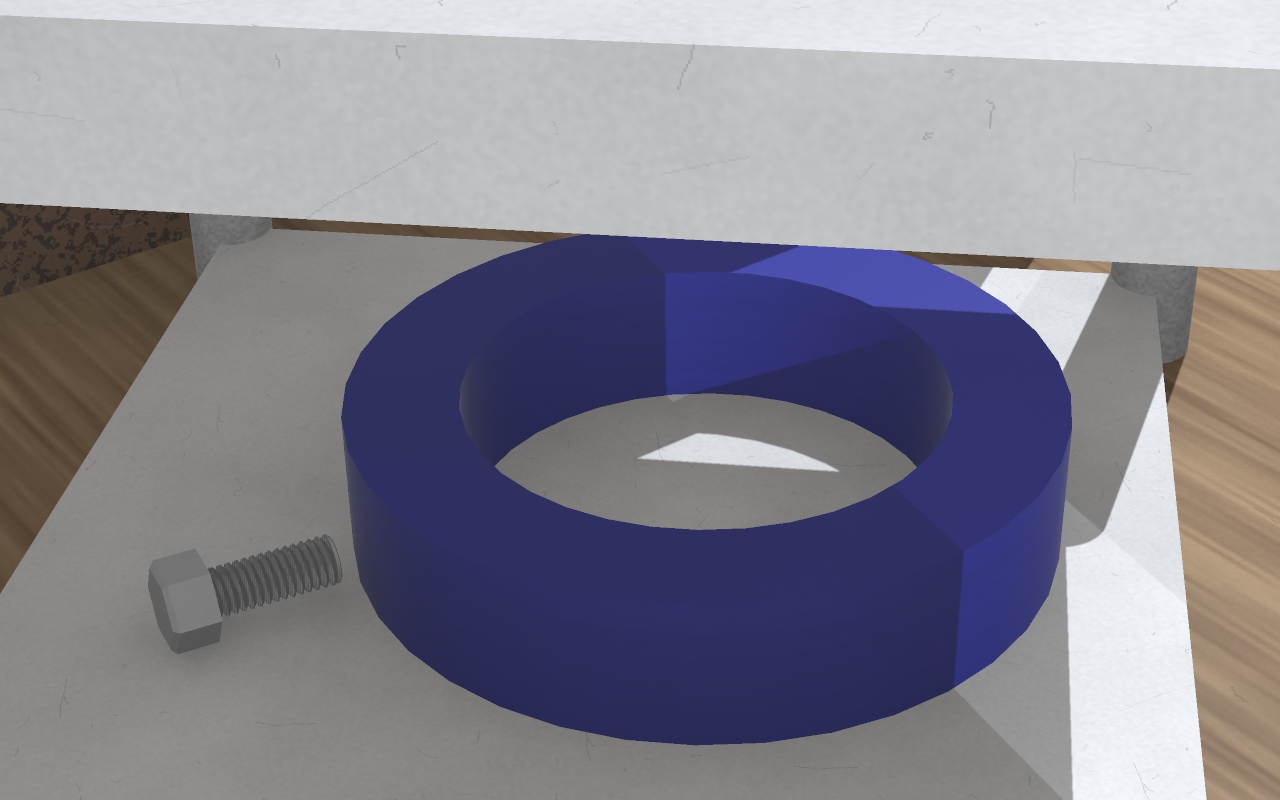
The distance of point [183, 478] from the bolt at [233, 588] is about 4.6 cm.
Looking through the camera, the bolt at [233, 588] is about 34.0 cm away.
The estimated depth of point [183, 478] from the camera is 38.1 cm.
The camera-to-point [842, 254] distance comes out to 39.3 cm.
